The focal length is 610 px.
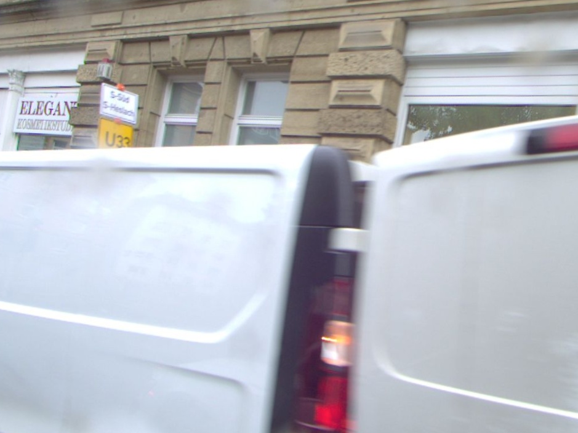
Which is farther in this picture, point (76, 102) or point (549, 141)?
point (76, 102)

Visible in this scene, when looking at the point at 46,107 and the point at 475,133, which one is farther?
the point at 46,107

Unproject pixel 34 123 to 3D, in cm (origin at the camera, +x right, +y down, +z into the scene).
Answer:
(-455, -158, 1234)

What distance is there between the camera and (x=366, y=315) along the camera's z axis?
187 centimetres

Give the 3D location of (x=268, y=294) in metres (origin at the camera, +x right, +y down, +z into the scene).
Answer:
(-0.06, 0.24, 1.92)

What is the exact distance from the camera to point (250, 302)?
1.99m

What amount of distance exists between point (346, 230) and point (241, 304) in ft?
1.56

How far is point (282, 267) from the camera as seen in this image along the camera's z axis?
192 centimetres

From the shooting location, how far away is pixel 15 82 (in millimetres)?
12843

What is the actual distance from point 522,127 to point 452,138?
0.19 meters

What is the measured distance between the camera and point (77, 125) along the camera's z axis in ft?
36.3

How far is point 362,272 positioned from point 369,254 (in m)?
0.05

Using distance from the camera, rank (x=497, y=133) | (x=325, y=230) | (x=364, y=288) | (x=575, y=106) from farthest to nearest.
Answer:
(x=325, y=230) > (x=364, y=288) > (x=497, y=133) > (x=575, y=106)

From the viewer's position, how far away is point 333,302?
1.81 meters

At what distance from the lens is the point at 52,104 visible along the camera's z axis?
12.1 m

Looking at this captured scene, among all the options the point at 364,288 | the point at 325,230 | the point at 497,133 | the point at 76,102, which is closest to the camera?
the point at 497,133

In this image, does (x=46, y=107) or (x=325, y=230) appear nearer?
(x=325, y=230)

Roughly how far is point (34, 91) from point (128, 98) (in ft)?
21.9

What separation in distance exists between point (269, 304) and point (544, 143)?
0.92 meters

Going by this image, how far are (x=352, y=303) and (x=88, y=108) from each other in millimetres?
10007

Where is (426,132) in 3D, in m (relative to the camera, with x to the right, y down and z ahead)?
(0.39, -0.23, 1.72)

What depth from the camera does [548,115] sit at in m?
1.57

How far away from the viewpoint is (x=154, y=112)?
10329 millimetres
